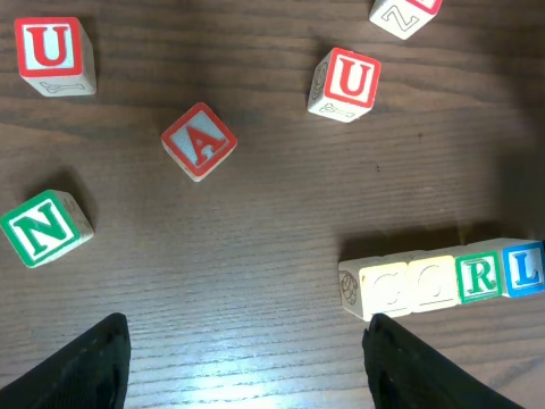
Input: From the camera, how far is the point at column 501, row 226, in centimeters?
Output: 26.7cm.
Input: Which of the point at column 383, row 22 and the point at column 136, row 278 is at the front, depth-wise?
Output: The point at column 136, row 278.
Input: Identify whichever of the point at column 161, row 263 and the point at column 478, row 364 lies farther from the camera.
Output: The point at column 478, row 364.
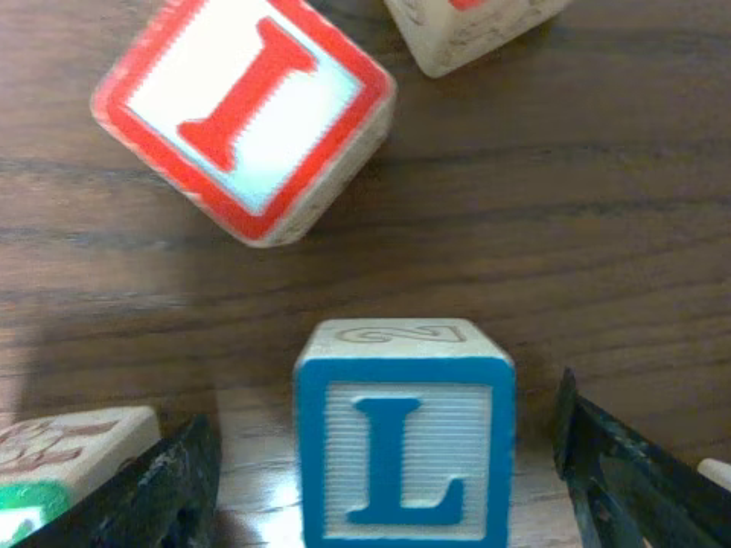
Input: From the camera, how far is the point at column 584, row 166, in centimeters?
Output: 9.7cm.
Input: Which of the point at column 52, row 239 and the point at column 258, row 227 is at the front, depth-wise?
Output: The point at column 258, row 227.
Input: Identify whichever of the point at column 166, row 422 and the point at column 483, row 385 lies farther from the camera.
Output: The point at column 166, row 422.
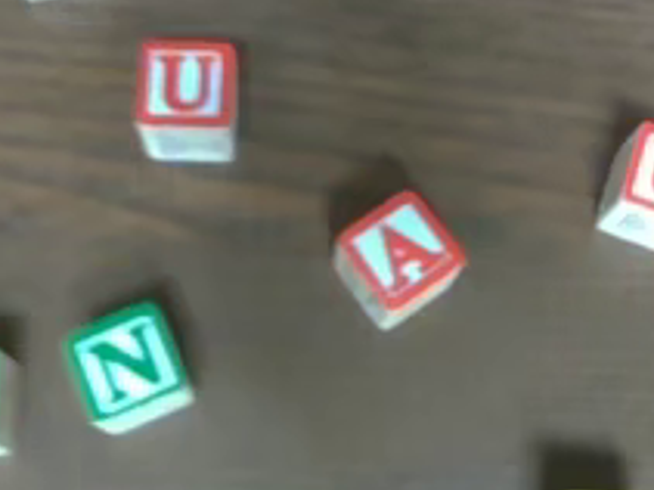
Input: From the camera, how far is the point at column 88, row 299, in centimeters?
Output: 33.6cm.
